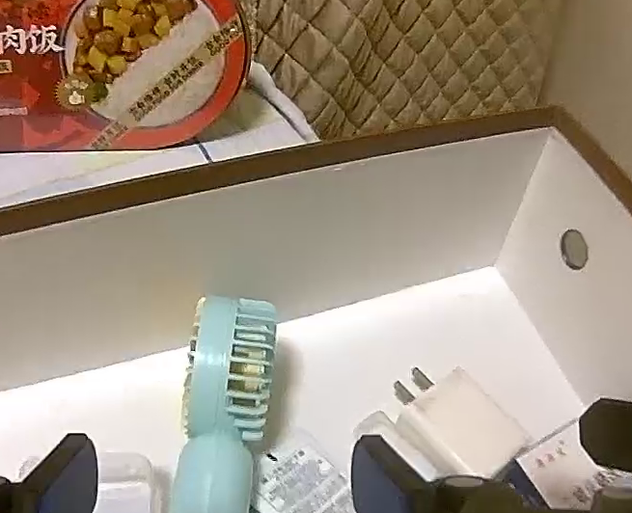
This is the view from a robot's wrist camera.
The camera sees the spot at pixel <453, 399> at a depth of 32.1 cm.
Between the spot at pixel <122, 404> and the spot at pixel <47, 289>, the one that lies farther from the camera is the spot at pixel <122, 404>.
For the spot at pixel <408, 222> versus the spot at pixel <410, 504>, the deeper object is the spot at pixel <408, 222>.
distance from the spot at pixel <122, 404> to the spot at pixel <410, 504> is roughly 23.9 cm
